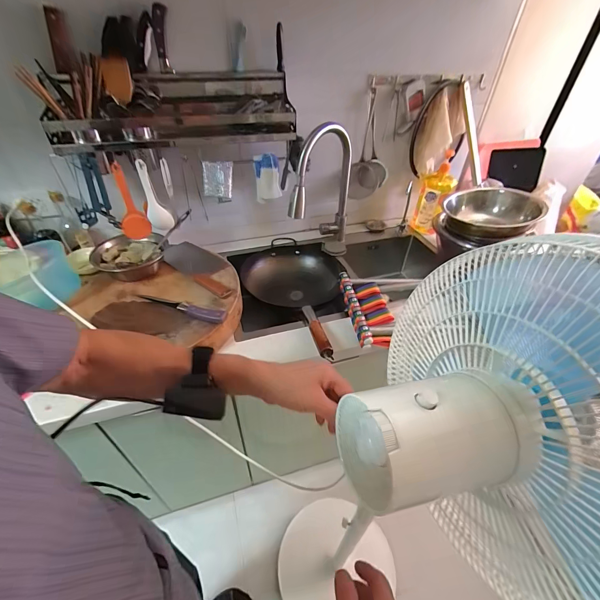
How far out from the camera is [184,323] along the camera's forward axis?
0.738m

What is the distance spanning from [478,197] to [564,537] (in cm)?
104.2

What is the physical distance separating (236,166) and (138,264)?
402 millimetres

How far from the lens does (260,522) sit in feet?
3.806

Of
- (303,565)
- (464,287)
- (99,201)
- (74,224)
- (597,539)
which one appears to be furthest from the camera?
(303,565)

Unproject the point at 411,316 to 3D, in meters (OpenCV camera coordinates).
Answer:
(0.179, 0.027, 0.492)

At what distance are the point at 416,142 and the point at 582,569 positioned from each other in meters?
1.141

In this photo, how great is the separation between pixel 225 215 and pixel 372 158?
0.577 meters

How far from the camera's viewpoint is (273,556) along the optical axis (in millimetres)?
1089

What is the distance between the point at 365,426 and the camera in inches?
11.68

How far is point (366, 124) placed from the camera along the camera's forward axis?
3.469ft

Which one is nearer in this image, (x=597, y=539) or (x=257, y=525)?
(x=597, y=539)

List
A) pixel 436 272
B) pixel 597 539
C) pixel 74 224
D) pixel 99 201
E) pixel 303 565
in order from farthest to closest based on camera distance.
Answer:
pixel 303 565 > pixel 74 224 > pixel 99 201 > pixel 436 272 > pixel 597 539

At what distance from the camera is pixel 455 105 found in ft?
3.531

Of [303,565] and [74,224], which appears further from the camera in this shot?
[303,565]

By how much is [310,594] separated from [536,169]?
6.026 ft

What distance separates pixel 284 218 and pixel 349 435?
38.44 inches

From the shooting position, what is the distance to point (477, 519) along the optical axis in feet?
1.243

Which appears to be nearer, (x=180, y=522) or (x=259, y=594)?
(x=259, y=594)

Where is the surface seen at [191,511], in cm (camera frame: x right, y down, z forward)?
(-41.0, 80.2, 116.3)

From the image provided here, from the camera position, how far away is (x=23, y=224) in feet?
2.937

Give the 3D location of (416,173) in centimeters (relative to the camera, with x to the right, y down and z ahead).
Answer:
(44.3, -48.1, 117.2)

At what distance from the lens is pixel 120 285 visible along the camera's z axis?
0.830 m
